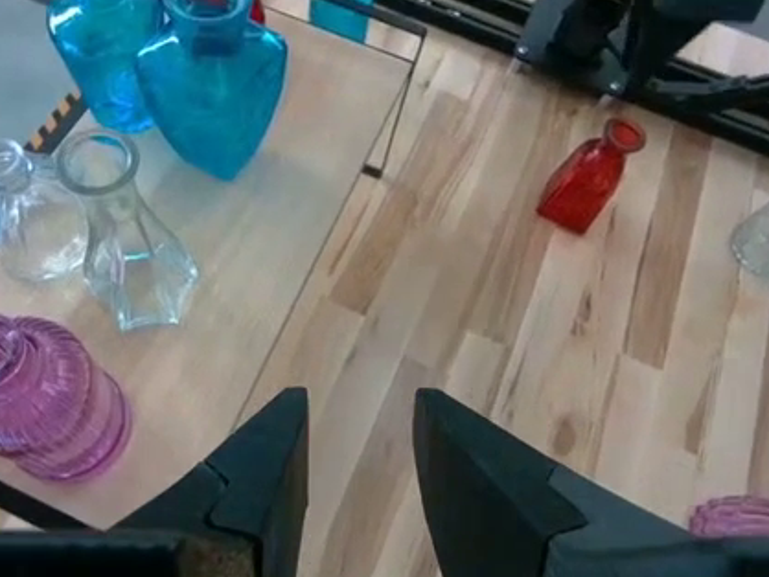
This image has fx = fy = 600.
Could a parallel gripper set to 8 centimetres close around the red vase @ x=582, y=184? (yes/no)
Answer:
Yes
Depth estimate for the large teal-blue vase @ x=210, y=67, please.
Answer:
Roughly 33.1 centimetres
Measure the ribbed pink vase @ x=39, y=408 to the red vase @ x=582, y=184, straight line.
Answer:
Roughly 50.2 centimetres
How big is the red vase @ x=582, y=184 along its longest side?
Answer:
Roughly 11.3 centimetres
